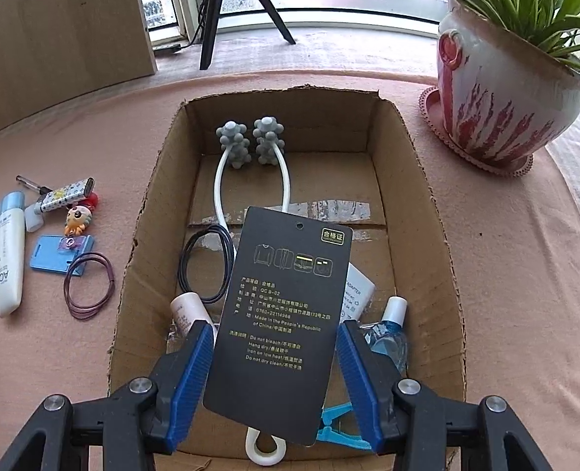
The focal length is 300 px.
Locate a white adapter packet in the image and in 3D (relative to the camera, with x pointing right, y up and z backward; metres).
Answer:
(358, 292), at (0.041, -0.033, -0.174)

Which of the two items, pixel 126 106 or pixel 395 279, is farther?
pixel 126 106

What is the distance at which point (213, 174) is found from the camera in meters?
0.251

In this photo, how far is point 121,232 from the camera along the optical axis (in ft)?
0.761

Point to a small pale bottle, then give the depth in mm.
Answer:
(188, 309), 172 mm

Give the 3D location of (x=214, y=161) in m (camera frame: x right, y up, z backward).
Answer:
(-0.067, 0.066, -0.259)

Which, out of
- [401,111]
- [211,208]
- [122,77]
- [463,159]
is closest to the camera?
[211,208]

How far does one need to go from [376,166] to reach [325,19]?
367 millimetres

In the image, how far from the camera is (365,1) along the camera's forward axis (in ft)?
1.379

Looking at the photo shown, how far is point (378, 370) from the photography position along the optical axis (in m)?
0.083

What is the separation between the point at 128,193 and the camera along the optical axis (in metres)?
0.254

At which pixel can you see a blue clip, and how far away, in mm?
(343,439), 138 mm

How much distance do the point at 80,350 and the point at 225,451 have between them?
0.133 m

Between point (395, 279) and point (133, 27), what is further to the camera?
point (133, 27)

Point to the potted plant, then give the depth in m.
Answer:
[500,94], 0.180 m

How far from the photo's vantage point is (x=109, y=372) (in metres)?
0.115

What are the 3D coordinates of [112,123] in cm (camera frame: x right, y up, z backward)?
(-21.7, 14.2, -31.3)

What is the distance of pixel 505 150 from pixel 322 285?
241 mm

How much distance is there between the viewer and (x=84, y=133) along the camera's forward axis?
309 mm

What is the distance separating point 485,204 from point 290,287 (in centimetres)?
22.4

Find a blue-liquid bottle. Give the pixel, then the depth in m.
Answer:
(391, 330), 0.167 m

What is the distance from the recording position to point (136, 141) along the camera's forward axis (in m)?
0.291
